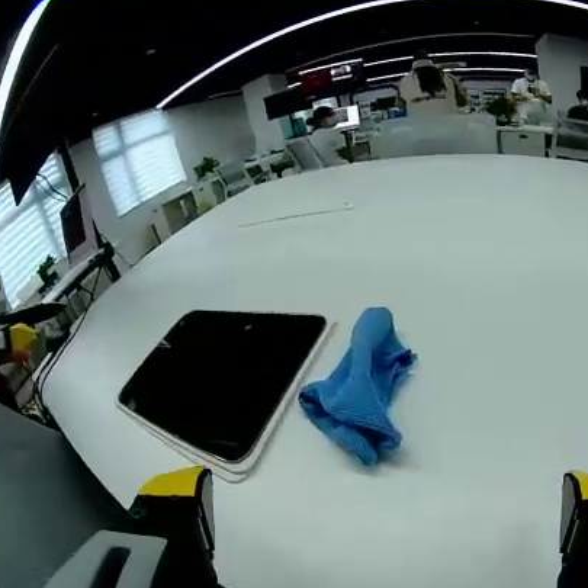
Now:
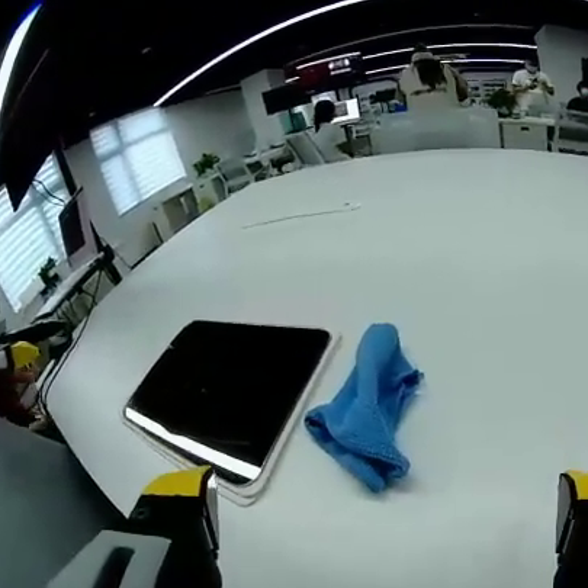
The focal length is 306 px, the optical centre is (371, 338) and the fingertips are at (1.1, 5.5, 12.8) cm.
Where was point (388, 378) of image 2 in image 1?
[381, 356]
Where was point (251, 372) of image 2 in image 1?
[247, 356]
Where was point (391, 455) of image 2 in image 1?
[383, 425]
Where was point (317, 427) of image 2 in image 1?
[310, 404]
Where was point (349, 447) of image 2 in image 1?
[341, 419]
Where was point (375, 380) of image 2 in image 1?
[368, 357]
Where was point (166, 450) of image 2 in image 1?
[159, 431]
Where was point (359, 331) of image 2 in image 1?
[355, 316]
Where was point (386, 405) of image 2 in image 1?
[379, 381]
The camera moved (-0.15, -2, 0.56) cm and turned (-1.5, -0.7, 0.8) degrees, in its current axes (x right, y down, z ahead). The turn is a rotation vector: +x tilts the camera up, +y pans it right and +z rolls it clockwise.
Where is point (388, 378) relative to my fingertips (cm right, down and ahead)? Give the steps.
Match in image 1: (381, 356)
Lens distortion: small
Corrected for the turn = (381, 356) rotated by (1.5, 0.7, -0.8) degrees = (385, 348)
Parallax in y = 348 - 378 = -30 px
Pixels from centre = 348 - 338 = 10 px
Depth = (focal length × move down - pixels from centre × move ahead) / parallax = (306 × (-2) - 10 × 0.56) / (-30) = (-612 - 5.6) / (-30) = -617.6 / (-30) = 20.6 cm
Right of the camera = (x - centre x) × depth / focal length = (388 - 371) × 20.6 / 306 = 1.1 cm
Down from the camera = (y - centre y) × depth / focal length = (378 - 338) × 20.6 / 306 = 2.7 cm
Offset = (right, down, depth) - fingertips = (1.1, 2.7, 20.6) - (1.1, 5.5, 12.8) = (0.0, -2.8, 7.8) cm
Between the fingers? no
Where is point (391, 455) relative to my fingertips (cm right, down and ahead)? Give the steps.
Match in image 1: (383, 425)
Lens distortion: too large to triangulate
Depth by eye ≈ 15.7 cm
Right of the camera ≈ 1.1 cm
Down from the camera ≈ 6.3 cm
Offset = (right, down, depth) - fingertips = (1.1, 6.3, 15.7) - (1.1, 5.5, 12.8) = (0.0, 0.8, 2.9) cm
Between the fingers? no
